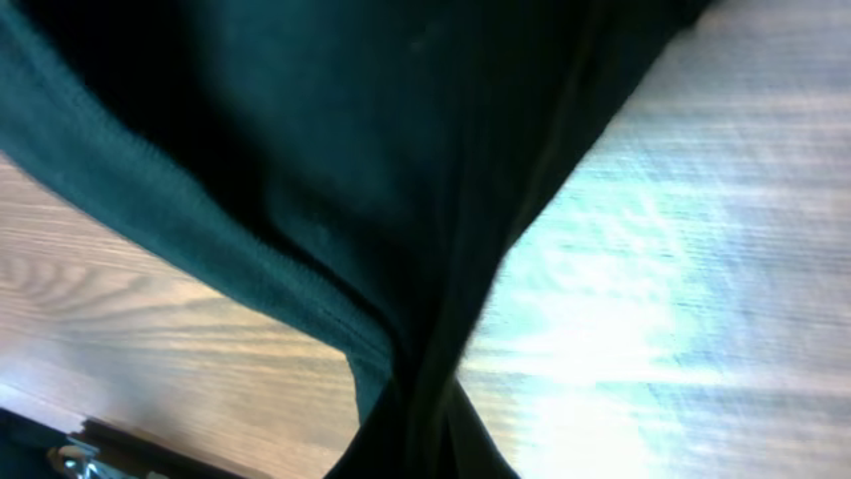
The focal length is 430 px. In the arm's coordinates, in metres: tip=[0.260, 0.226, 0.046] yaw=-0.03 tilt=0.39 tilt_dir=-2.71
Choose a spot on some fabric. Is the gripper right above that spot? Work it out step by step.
Fabric: at (326, 145)
Where the gripper would land: (480, 259)
Gap right in the image ~ -0.054 m
Gap up in the image ~ 0.028 m
Image right, in the arm's axes = (cos(yaw), sin(yaw)) = (cos(-0.03), sin(-0.03)) = (1.000, -0.030)
Image up, in the arm's axes = (-sin(yaw), cos(yaw)) = (0.030, 1.000)
Move = gap right * image right + gap up * image up = -0.054 * (1.000, -0.030) + 0.028 * (0.030, 1.000) = (-0.053, 0.030) m
Goal = tip + move = (0.260, 0.226) + (-0.053, 0.030) = (0.207, 0.256) m
Distance to move = sqrt((-0.053)**2 + 0.030**2) = 0.061 m
Lined up (within 0.02 m)? 0.061 >= 0.02, so no
